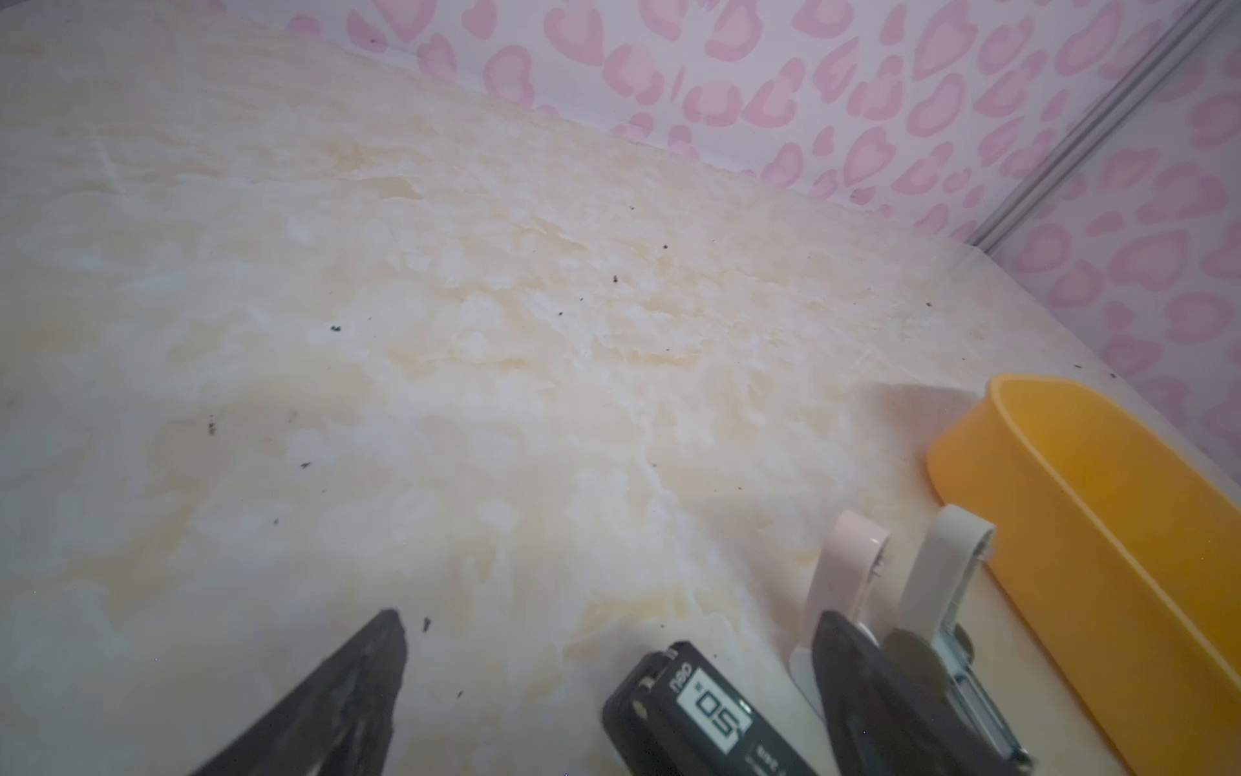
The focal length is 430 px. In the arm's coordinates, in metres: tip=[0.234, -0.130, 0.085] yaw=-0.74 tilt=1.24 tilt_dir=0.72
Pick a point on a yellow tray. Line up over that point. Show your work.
Yellow tray: pixel (1113, 564)
Where the gripper would land: (526, 710)
Error right in the image: about 0.258 m
Error up in the image: about 0.053 m
Image right, in the arm's axes = (cos(yaw), sin(yaw)) = (cos(-0.74), sin(-0.74)) = (0.738, -0.674)
Image up, in the arm's axes = (-sin(yaw), cos(yaw)) = (0.674, 0.738)
Move = error right * image right + error up * image up = 0.258 * (0.738, -0.674) + 0.053 * (0.674, 0.738) = (0.226, -0.135) m
New position = tip + move = (0.234, -0.130) + (0.226, -0.135) = (0.460, -0.265) m
Distance to move = sqrt(0.226^2 + (-0.135)^2) = 0.263 m
Lined up before moving (within 0.02 m)? 0.263 >= 0.02, so no
